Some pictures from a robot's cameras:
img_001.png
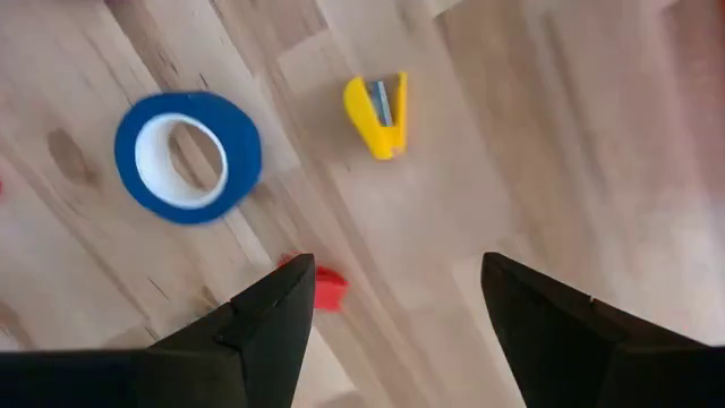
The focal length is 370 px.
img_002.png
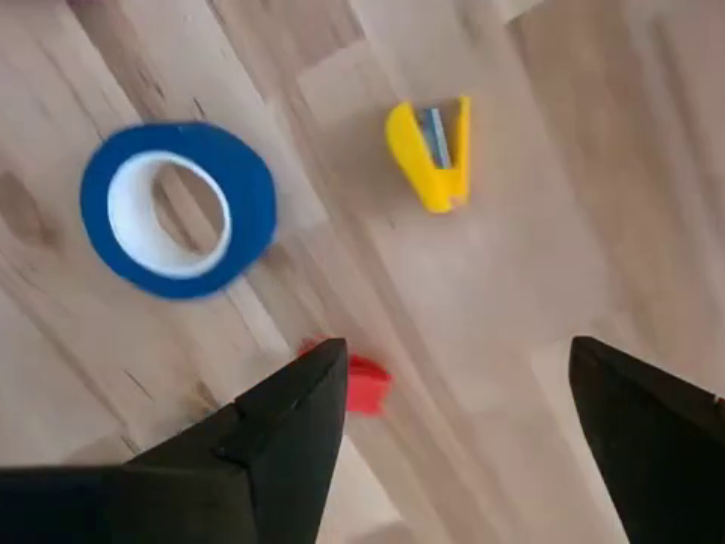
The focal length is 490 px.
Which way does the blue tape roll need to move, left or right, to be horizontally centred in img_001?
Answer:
Right
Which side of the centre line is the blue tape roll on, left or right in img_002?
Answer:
Left
